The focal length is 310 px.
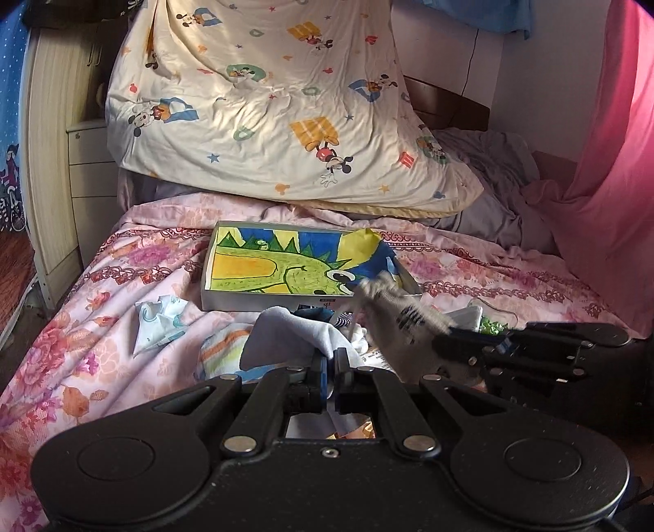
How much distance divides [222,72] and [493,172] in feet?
3.290

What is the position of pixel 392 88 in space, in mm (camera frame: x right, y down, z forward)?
(203, -627, 837)

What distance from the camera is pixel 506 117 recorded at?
1.306 meters

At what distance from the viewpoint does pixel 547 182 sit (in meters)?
0.964

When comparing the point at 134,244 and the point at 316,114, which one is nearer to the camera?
the point at 134,244

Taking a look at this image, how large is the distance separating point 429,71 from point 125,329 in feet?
5.479

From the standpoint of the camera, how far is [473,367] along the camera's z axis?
0.159m

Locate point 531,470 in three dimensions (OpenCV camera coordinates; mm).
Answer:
(41, 38, 43)

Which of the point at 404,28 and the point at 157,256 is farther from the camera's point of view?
the point at 404,28

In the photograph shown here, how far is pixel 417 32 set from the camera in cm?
114.3

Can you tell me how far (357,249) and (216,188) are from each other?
1.161ft

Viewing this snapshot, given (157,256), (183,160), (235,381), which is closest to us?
(235,381)

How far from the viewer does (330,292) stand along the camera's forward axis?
53.0 centimetres

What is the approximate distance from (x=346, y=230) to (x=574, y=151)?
46.01 inches

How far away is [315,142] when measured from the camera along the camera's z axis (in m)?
0.699

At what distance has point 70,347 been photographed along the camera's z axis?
280mm

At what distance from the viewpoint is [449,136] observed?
1164mm
